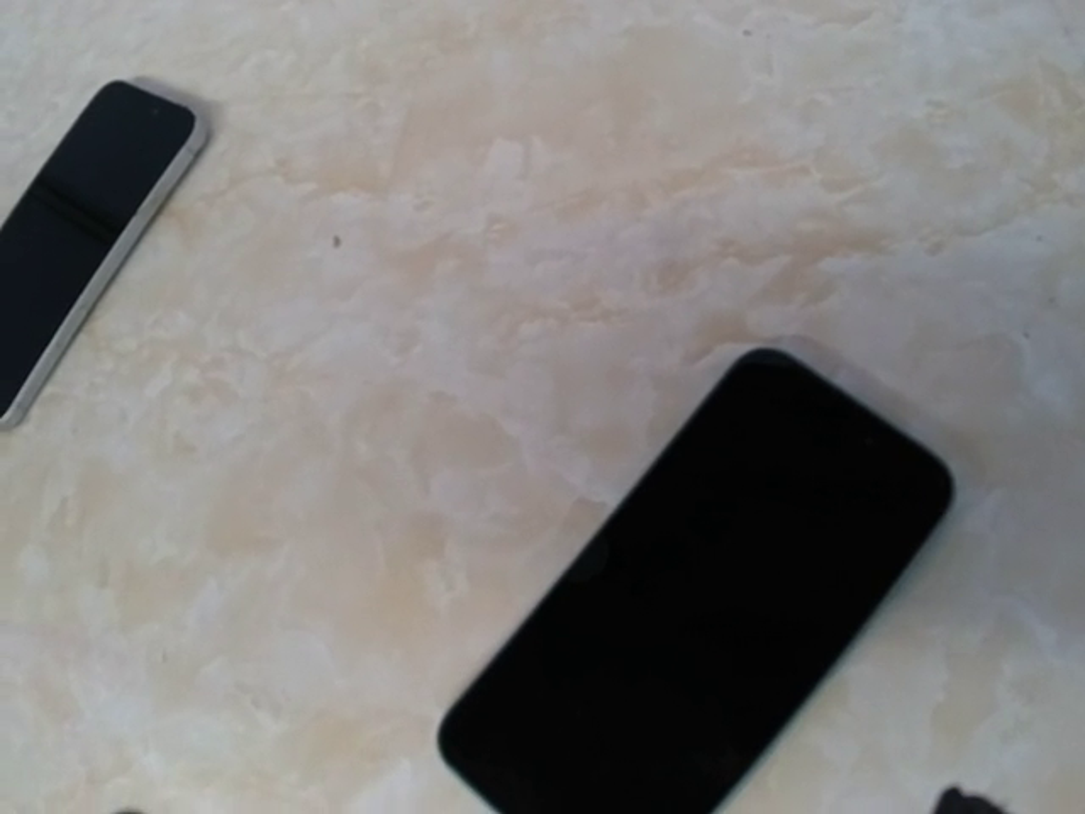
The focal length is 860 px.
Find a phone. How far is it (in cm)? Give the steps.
Location: (714, 601)
Edge pixels: (596, 534), (801, 702)
Size in pixels = √((801 − 596)² + (702 − 534)²) = 265 px
Real size ≈ 6.9 cm
Distance from the camera = focal length × real size ÷ size in pixels = 860 × 6.9 ÷ 265 = 22.4 cm
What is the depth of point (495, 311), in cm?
26.9
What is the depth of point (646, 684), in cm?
21.7
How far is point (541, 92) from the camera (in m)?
0.294
